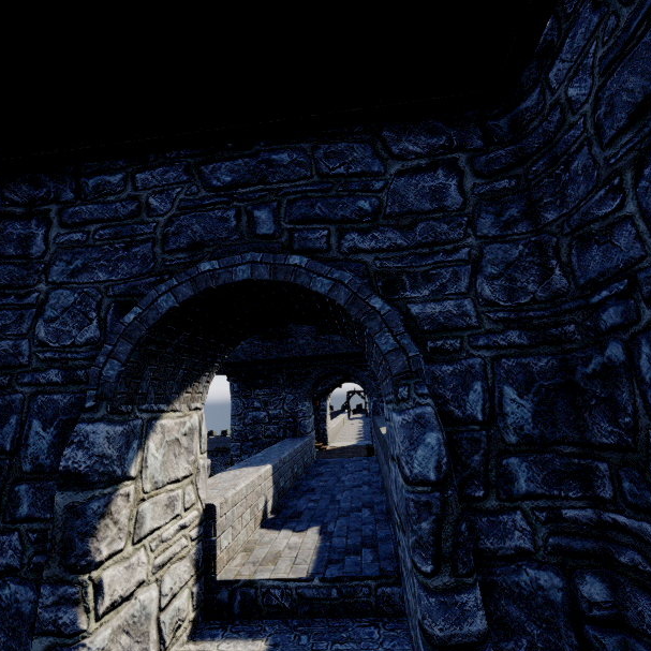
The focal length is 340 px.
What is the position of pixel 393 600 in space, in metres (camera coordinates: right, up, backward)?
(0.92, -3.70, -4.60)

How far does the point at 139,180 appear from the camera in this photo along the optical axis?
402 centimetres

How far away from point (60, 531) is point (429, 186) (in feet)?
15.7

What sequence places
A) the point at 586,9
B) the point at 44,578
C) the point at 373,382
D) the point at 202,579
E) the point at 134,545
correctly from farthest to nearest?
the point at 373,382 > the point at 202,579 > the point at 134,545 > the point at 44,578 > the point at 586,9

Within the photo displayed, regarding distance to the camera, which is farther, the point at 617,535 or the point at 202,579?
the point at 202,579

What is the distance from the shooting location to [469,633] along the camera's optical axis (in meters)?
2.55

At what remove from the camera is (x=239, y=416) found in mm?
15226

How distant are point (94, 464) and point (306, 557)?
3747mm

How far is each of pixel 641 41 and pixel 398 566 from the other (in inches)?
238

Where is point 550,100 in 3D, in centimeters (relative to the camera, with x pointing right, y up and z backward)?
(203, 203, -309)

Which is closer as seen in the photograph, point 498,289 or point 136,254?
point 498,289

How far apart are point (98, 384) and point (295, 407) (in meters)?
12.0

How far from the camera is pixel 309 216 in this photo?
12.1 ft

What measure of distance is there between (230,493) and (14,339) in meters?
3.72

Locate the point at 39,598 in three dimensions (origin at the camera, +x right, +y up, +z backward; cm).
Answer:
(-265, -253, -318)

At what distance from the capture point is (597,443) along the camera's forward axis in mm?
2740

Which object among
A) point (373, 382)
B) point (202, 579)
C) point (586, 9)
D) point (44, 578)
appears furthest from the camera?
point (373, 382)

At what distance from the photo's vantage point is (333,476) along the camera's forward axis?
11.1m

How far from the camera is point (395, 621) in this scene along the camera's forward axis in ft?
14.5

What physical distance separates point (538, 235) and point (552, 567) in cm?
289

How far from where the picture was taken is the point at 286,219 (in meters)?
3.71

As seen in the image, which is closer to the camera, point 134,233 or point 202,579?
point 134,233

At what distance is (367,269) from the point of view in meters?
3.50
